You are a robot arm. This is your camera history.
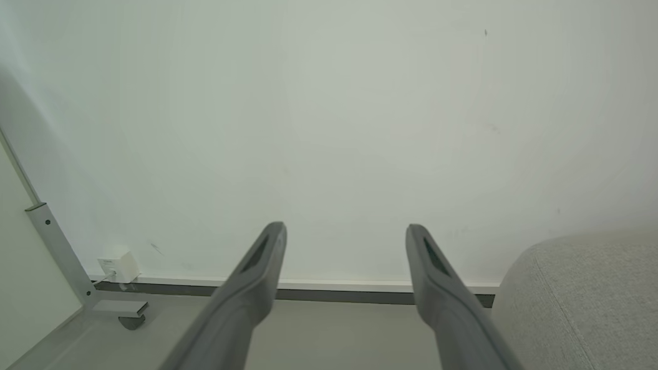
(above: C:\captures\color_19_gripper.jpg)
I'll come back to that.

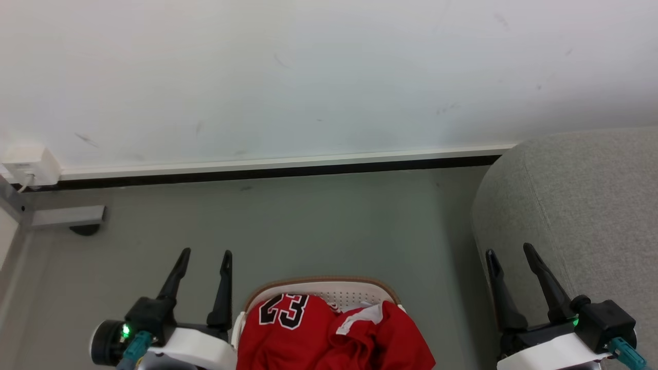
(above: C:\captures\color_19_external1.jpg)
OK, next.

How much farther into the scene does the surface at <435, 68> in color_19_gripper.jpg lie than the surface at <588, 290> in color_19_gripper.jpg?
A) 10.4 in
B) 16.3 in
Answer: A
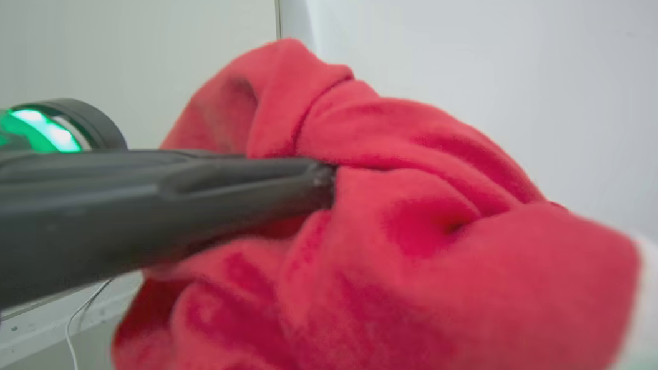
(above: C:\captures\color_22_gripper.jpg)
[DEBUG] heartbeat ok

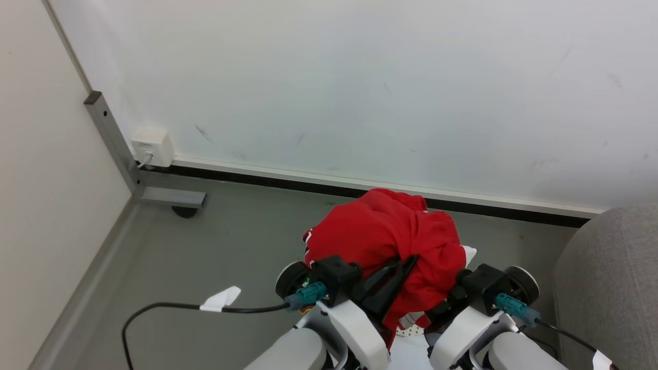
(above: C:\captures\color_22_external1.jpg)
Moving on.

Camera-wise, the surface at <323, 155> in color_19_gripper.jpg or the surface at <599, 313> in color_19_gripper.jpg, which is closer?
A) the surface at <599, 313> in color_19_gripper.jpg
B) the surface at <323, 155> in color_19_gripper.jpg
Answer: A
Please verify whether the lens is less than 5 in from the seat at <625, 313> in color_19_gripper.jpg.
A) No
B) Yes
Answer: A
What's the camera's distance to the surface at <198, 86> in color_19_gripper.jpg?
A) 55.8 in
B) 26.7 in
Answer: B
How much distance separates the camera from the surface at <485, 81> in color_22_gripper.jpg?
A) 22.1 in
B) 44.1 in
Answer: A
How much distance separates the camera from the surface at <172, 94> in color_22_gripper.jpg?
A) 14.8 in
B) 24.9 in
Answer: B
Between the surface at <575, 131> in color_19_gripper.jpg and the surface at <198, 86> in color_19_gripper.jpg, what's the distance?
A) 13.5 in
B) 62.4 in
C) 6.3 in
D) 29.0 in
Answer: D
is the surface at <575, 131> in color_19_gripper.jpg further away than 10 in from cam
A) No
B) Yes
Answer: B
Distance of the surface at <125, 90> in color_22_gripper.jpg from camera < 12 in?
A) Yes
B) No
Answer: B
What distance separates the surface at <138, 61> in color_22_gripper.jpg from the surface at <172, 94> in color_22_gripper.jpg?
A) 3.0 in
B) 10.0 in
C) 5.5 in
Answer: A
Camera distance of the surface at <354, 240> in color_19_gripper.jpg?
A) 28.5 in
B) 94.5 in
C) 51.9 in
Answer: A
